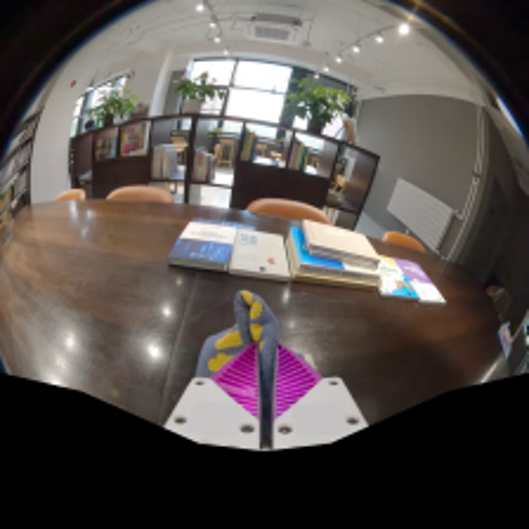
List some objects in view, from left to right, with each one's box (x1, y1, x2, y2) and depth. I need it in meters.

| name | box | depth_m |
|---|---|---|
| dark wooden bookshelf | [68, 113, 380, 217] | 1.483 |
| orange chair | [106, 187, 175, 203] | 0.795 |
| framed picture | [120, 120, 151, 156] | 1.298 |
| blue and white book | [168, 220, 236, 272] | 0.524 |
| white book | [229, 229, 290, 281] | 0.558 |
| orange chair | [246, 198, 333, 224] | 0.878 |
| green potted plant | [283, 78, 354, 135] | 1.194 |
| thick beige book | [286, 236, 378, 290] | 0.584 |
| blue and white book | [290, 227, 380, 283] | 0.510 |
| thick beige book | [302, 220, 380, 267] | 0.559 |
| blue and white book | [378, 255, 420, 300] | 0.598 |
| orange chair | [383, 231, 427, 253] | 0.966 |
| white radiator | [387, 179, 453, 250] | 2.286 |

